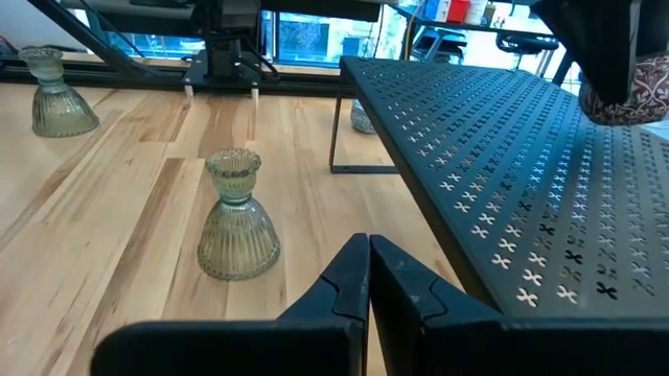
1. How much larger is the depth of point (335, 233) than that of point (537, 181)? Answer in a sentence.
It's 152 mm farther away.
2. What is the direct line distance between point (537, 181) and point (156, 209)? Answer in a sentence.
My estimate is 320 mm.
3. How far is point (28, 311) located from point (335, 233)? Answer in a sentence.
It's about 233 mm.
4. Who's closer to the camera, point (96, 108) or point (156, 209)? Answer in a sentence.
Point (156, 209) is in front.
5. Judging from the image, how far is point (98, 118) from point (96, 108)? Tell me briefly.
About 39 mm, straight-line.
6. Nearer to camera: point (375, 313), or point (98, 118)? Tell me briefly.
Going with point (375, 313).
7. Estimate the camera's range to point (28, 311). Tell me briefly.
230 mm.
